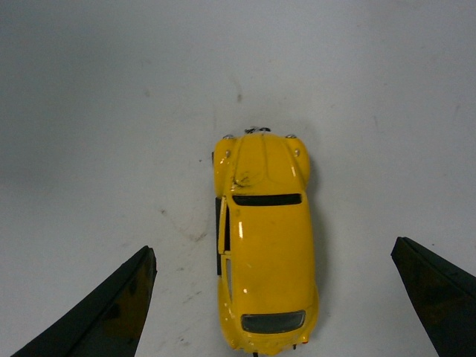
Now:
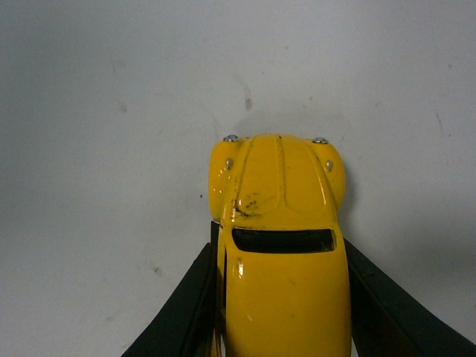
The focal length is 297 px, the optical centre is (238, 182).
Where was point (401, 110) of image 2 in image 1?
[349, 112]
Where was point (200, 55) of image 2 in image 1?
[206, 60]
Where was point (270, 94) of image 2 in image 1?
[256, 92]
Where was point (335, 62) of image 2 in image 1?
[304, 74]
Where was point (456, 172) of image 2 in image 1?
[385, 158]
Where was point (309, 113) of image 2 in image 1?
[283, 108]
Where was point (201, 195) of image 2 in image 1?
[200, 160]
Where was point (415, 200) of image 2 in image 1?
[355, 175]
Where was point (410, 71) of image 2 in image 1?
[358, 85]
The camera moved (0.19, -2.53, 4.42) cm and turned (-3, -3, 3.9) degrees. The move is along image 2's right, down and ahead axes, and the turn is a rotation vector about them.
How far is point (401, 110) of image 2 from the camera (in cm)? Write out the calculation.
Match in image 1: (349, 112)
Lens distortion: small
With the camera's turn undone = (349, 112) rotated by (3, 3, -3.9) degrees = (363, 85)
Parallax in x = 363 - 401 = -38 px
Pixels from centre = 363 - 238 = 125 px
Depth = (focal length * move right - pixels from centre * move ahead) / parallax = (297 * 0.19 - 125 * 4.42) / (-38) = (56.43 - 552.5) / (-38) = -496.07 / (-38) = 13.1 cm
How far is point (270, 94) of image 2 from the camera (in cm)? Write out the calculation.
Match in image 1: (256, 92)
Lens distortion: small
With the camera's turn undone = (256, 92) rotated by (3, 3, -3.9) degrees = (265, 73)
Parallax in y = 73 - 94 = -21 px
Pixels from centre = 73 - 182 = -109 px
Depth = (focal length * move down - pixels from centre * move ahead) / parallax = (297 * (-2.53) - (-109) * 4.42) / (-21) = (-751.41 - (-481.78)) / (-21) = -269.63 / (-21) = 12.8 cm
